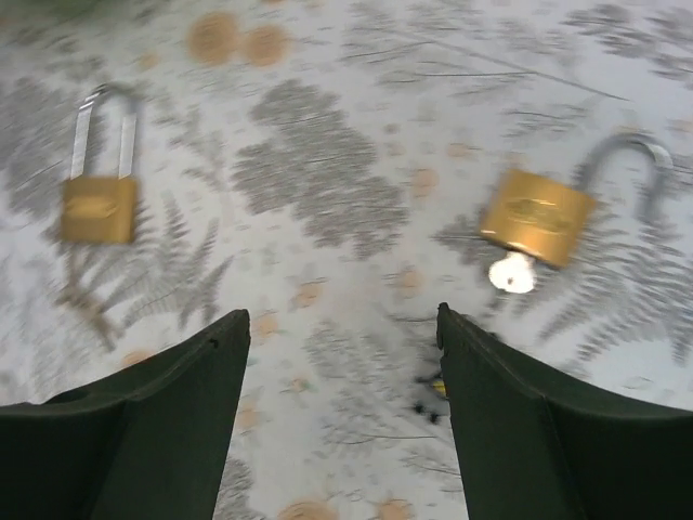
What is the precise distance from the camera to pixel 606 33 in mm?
231

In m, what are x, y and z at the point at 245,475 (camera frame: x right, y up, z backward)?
(-0.063, -0.131, -0.263)

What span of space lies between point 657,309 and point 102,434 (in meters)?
0.25

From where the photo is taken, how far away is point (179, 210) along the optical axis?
0.29m

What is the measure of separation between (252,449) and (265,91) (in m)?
0.23

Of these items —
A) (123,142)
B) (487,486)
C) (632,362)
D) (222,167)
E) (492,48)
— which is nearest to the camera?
(487,486)

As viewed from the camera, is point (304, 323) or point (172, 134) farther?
point (172, 134)

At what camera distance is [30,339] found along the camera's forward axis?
31.0 centimetres

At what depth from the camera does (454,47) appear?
0.25 m

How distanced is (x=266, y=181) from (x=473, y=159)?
12.8cm

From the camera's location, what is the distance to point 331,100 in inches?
10.51

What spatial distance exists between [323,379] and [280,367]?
0.091 ft

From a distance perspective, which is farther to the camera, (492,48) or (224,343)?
(492,48)

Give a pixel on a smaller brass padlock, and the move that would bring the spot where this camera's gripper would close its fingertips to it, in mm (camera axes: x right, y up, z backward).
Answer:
(536, 218), offset (99, 43, -70)

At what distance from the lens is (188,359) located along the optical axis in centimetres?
9.7

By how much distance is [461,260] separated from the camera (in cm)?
24.2

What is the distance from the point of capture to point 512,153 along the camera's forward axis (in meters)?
0.24

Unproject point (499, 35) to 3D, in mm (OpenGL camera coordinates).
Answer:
(89, 133, -245)

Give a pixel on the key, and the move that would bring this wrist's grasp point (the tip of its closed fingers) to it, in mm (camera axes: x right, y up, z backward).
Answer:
(429, 407), offset (48, -62, -91)
